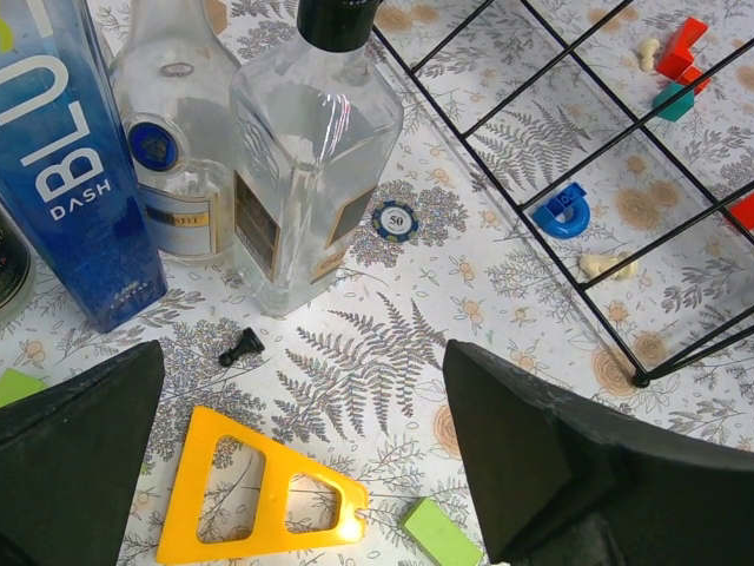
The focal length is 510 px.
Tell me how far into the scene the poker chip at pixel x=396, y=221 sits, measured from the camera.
43.3 centimetres
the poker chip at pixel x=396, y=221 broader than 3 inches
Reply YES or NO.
NO
